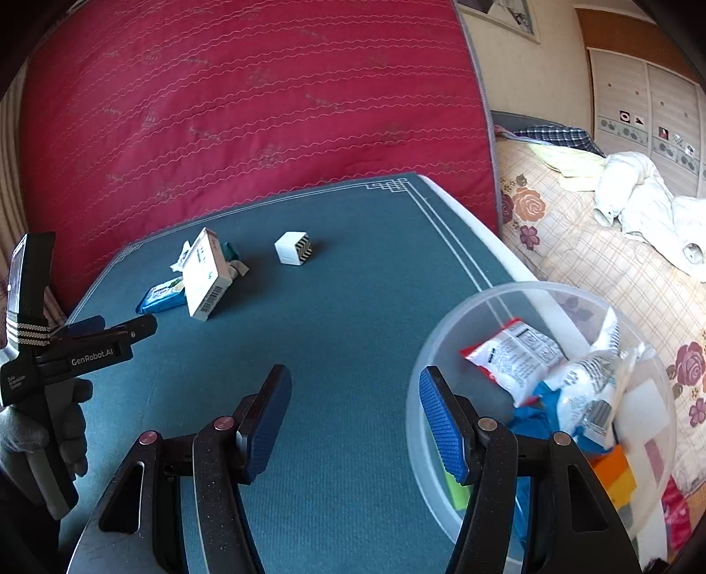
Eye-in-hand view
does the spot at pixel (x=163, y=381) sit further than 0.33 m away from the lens no
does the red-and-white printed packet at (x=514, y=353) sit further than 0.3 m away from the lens no
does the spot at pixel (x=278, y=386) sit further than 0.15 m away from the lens no
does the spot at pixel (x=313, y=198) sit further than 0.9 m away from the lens no
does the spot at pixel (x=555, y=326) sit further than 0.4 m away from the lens no
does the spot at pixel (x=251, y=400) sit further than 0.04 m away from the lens yes
